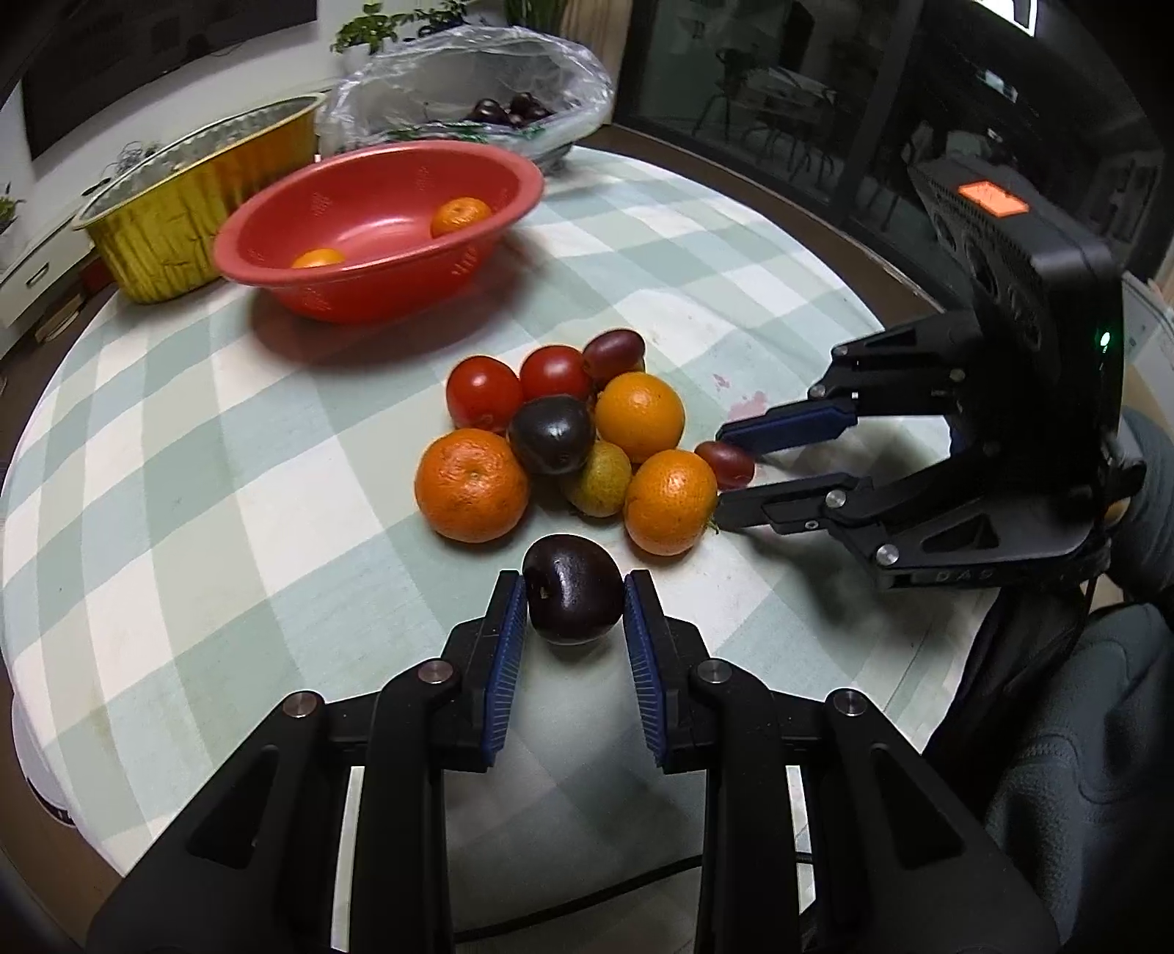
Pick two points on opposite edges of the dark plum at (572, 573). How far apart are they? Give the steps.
True size: about 3.0 cm
Edges: (566, 534), (584, 643)
Apparent size = sqrt((584 - 566)^2 + (643 - 534)^2) = 110 px
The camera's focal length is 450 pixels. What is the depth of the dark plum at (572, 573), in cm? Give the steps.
Depth = focal length * true size / apparent size = 450 * 3.0 / 110 = 12.3 cm
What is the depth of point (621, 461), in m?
0.161
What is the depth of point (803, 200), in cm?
169.1
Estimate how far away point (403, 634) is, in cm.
13.6
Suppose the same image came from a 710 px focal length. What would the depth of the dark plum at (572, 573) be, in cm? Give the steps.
Depth = focal length * true size / apparent size = 710 * 3.0 / 110 = 19.4 cm
